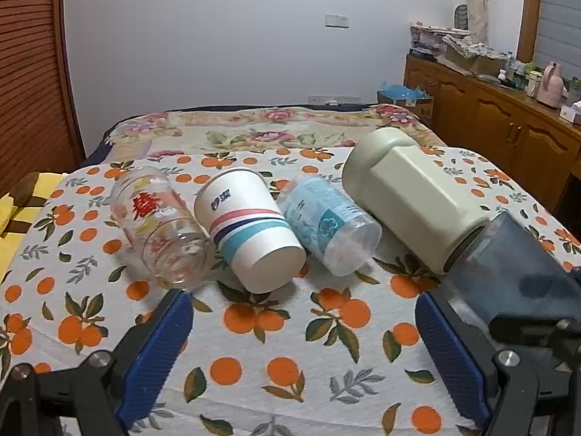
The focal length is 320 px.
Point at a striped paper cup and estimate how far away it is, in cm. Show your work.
Position in the image: (236, 207)
Endpoints: (214, 176), (287, 282)
Size in the image = √((287 − 214)² + (282 − 176)²) = 129 px
Actual size ≈ 10.3 cm
Distance = focal length × actual size / size in the image = 320 × 10.3 / 129 = 25.6 cm
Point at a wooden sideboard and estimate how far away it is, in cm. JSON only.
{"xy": [524, 135], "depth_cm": 127.4}
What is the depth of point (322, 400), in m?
0.172
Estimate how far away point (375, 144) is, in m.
0.290
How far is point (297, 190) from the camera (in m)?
0.271
